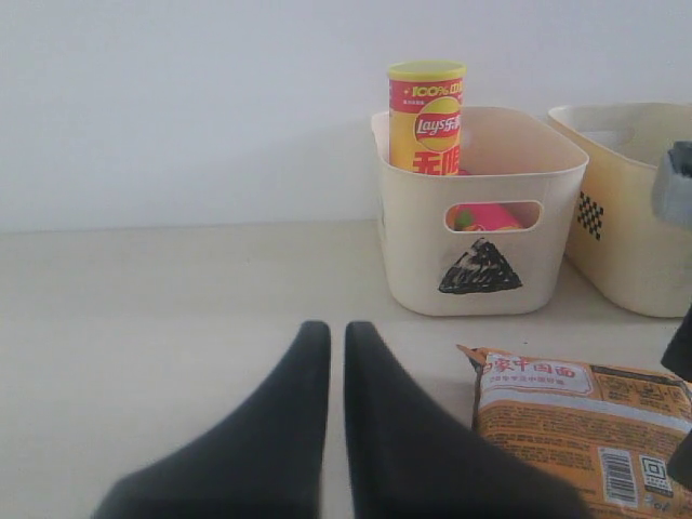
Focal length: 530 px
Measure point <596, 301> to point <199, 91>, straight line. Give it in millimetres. 483
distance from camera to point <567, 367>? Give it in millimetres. 363
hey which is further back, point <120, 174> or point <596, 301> point <120, 174>
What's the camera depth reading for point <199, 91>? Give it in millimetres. 623
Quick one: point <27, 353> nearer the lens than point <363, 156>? Yes
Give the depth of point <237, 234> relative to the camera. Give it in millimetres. 682
